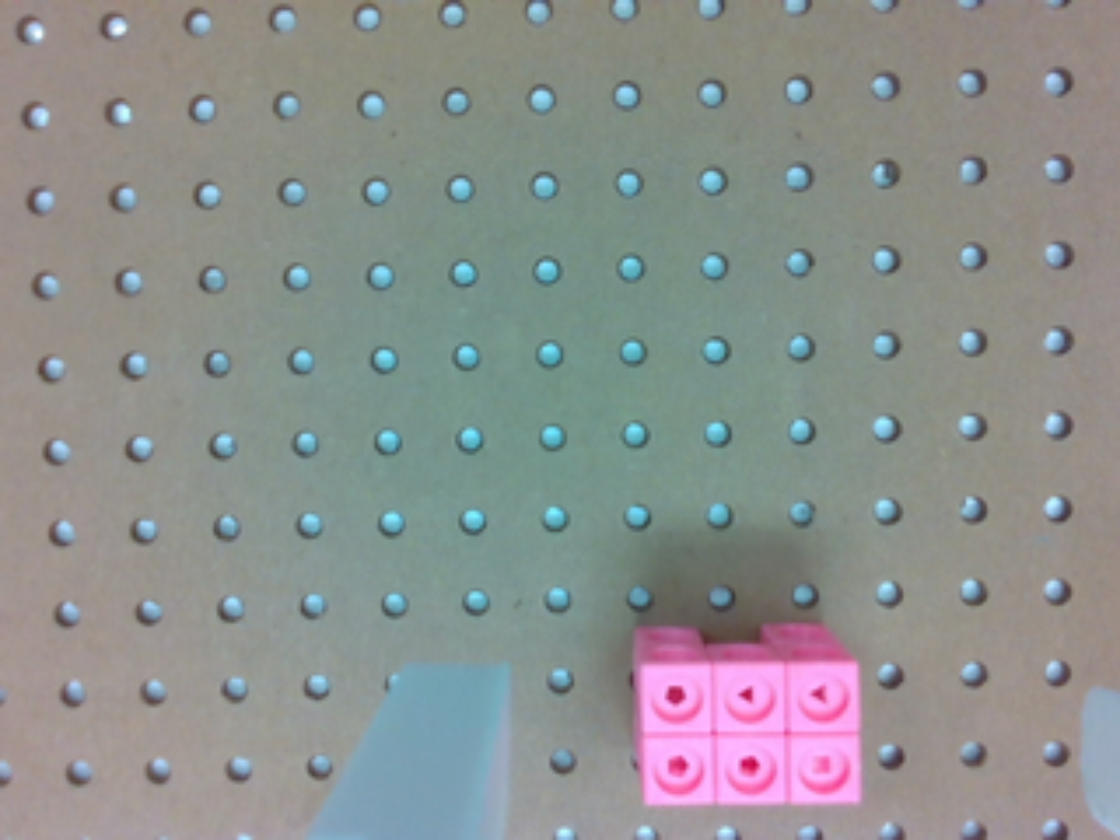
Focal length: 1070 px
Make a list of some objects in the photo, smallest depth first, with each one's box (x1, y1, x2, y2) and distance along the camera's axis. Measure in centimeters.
- pink toy block: [763, 623, 861, 735], 29.2 cm
- pink toy block: [707, 644, 788, 735], 29.3 cm
- pink toy block: [634, 626, 710, 735], 29.4 cm
- pink toy block: [788, 735, 861, 805], 29.5 cm
- pink toy block: [714, 735, 788, 805], 29.9 cm
- pink toy block: [637, 735, 714, 805], 29.9 cm

